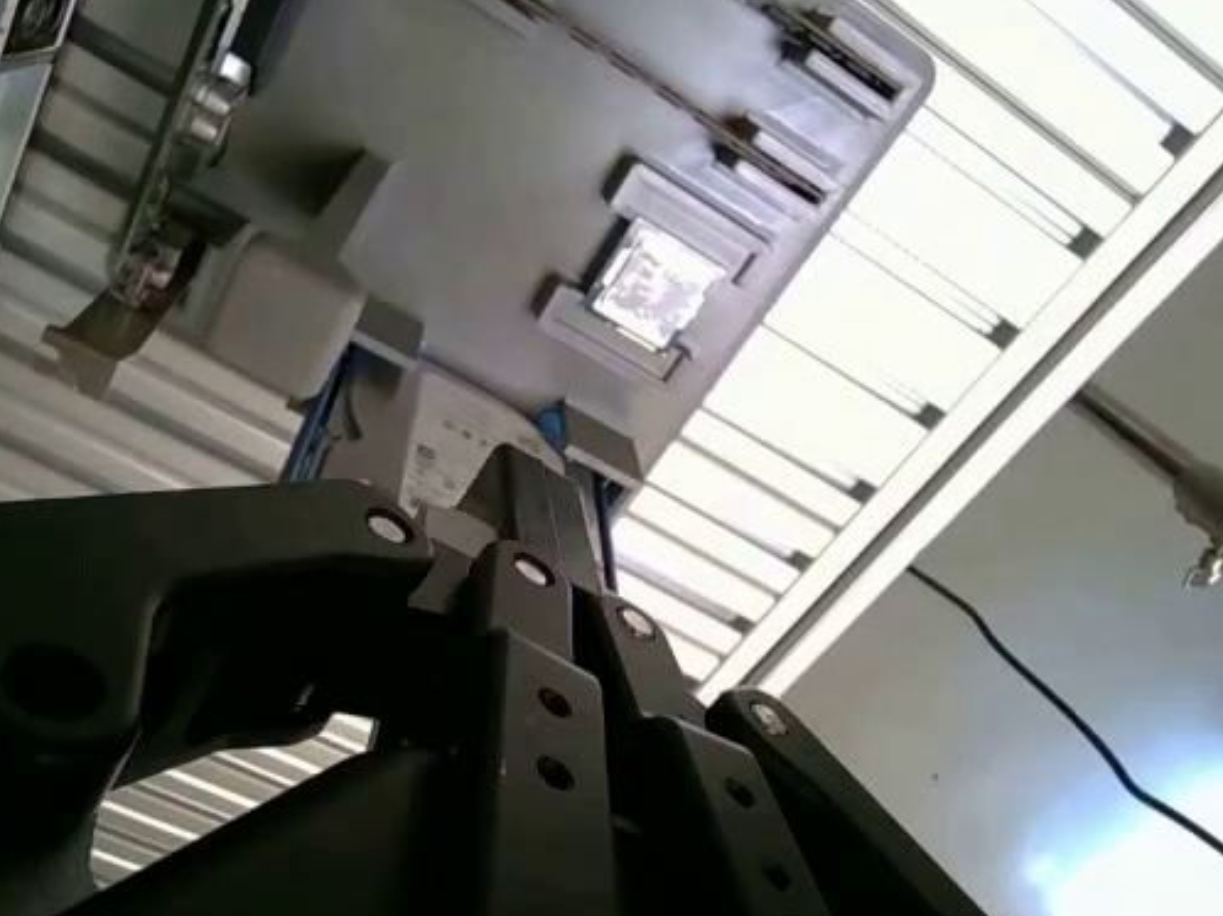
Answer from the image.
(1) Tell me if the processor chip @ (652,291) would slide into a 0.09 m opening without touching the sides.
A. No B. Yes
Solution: B
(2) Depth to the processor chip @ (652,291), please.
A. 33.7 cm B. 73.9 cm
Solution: A
